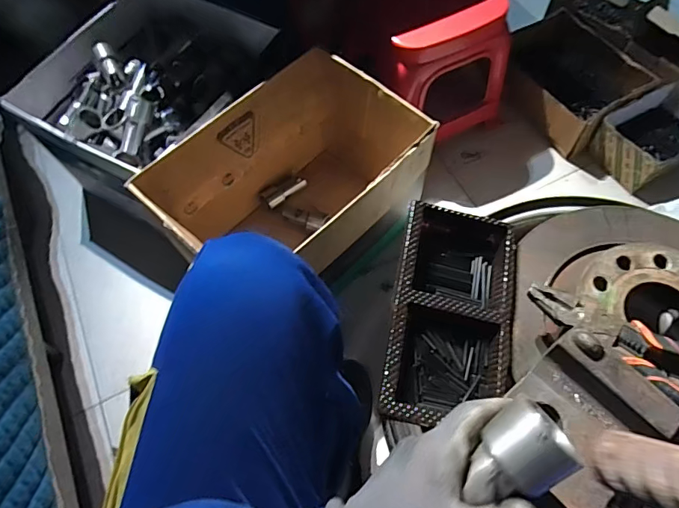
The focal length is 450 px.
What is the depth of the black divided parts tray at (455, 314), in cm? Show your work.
Endpoints: (456, 210), (425, 429)
Real span ≈ 22.3 cm
Apparent span = sqrt((456 - 425)^2 + (429 - 210)^2) = 221 px
Distance from the camera = focal length * real span / apparent span = 450 * 22.3 / 221 = 45.4 cm
